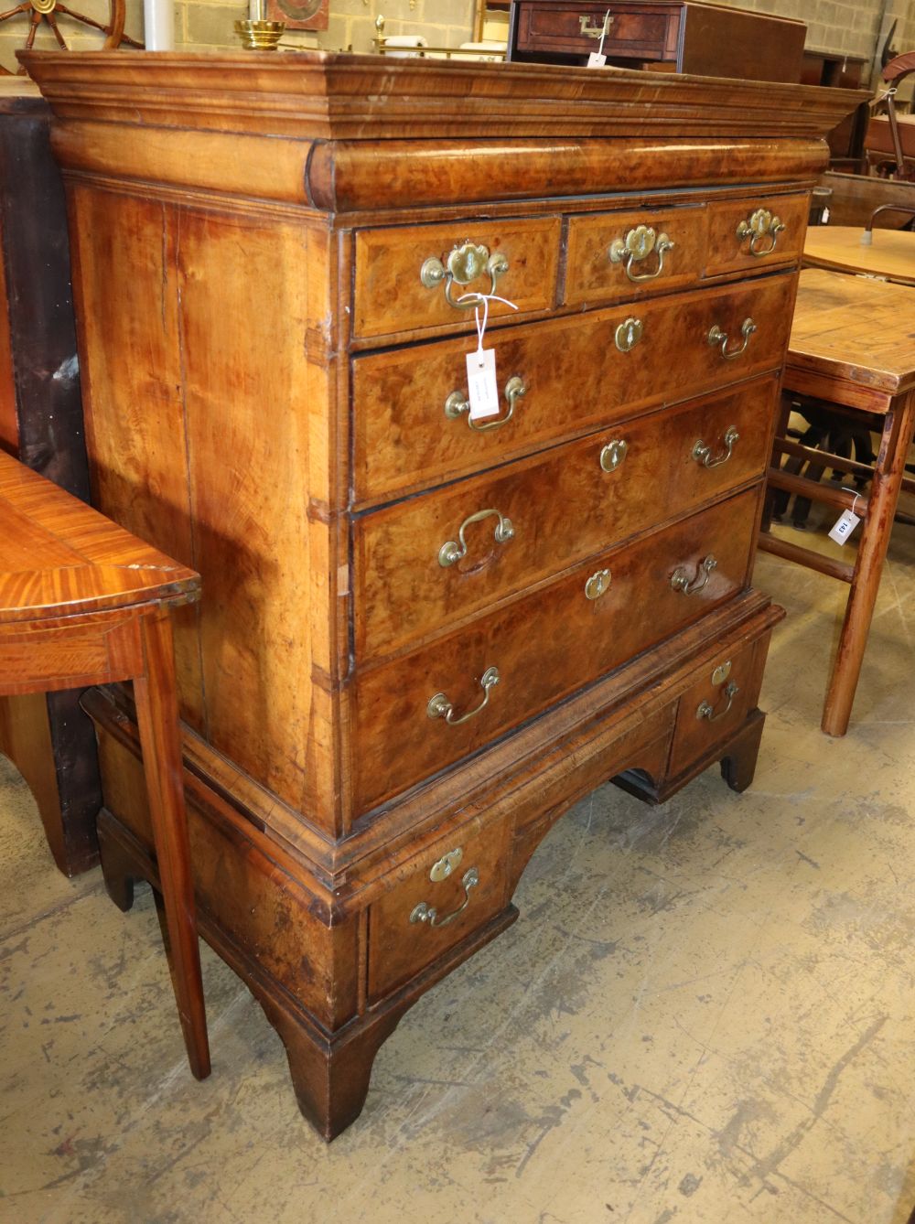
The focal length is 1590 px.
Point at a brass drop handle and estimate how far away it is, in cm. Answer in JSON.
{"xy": [463, 272], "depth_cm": 180.8}
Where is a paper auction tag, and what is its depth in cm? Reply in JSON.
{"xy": [481, 383], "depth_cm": 189.1}
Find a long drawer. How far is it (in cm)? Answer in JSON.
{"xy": [555, 381], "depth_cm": 202.3}
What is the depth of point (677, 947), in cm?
245.7
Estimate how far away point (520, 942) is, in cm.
244.8
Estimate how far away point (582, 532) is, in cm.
220.6
